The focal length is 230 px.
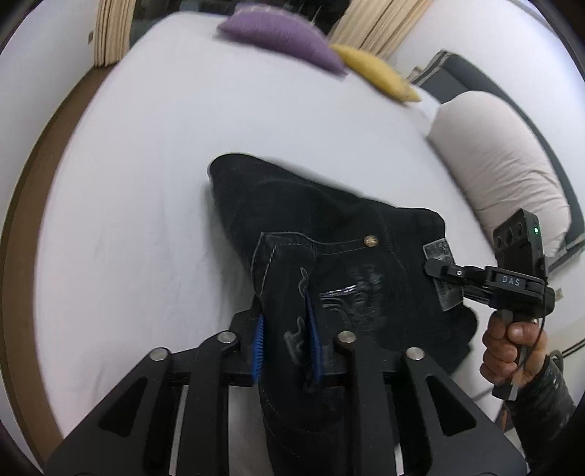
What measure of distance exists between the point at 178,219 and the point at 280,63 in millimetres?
531

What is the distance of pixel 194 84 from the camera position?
27.3 centimetres

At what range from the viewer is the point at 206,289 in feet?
0.519

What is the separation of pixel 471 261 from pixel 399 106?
76.5 cm

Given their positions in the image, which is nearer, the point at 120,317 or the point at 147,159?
the point at 120,317

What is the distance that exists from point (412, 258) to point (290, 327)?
17.8cm

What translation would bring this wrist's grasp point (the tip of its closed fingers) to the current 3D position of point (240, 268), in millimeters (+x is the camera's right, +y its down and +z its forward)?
(-39, -11, 46)

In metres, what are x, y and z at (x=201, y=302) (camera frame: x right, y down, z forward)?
(-0.064, 0.047, 0.152)

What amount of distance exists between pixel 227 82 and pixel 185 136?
0.178 m

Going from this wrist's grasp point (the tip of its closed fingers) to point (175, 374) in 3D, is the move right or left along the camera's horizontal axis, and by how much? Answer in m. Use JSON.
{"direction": "left", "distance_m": 0.038}

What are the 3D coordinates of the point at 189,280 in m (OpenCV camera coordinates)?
(-0.074, 0.031, 0.156)

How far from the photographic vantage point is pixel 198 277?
160 millimetres

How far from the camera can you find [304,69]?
505mm

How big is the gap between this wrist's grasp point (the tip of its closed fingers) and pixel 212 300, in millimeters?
63

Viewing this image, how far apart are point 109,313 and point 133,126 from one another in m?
0.206

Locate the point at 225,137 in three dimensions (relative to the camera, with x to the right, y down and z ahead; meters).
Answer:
(-0.076, -0.119, 0.241)

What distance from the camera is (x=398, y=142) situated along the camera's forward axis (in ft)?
1.641

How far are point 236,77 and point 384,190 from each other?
0.330m

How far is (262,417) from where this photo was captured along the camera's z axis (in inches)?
4.90

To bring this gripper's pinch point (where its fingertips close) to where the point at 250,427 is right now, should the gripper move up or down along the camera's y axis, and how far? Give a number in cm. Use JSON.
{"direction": "down", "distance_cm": 9.9}

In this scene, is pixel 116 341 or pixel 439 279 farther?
pixel 439 279

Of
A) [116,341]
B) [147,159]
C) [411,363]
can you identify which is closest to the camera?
[411,363]

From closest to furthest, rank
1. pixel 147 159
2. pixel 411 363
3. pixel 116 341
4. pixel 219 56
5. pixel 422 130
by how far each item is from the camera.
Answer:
1. pixel 411 363
2. pixel 116 341
3. pixel 147 159
4. pixel 219 56
5. pixel 422 130

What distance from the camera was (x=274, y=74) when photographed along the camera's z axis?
40.0 cm

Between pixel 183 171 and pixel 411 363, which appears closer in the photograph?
pixel 411 363

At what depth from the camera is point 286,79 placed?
0.407 metres

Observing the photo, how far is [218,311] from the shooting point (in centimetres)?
15.4
